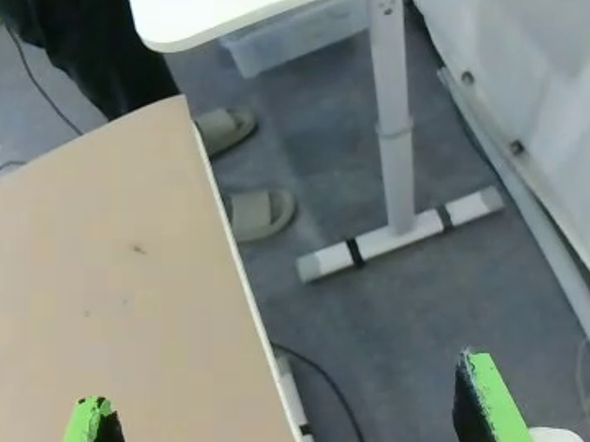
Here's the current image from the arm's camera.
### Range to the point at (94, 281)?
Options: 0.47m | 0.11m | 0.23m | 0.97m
0.47m

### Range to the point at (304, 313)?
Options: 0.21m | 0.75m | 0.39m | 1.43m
1.43m

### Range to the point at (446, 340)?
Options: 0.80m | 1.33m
1.33m

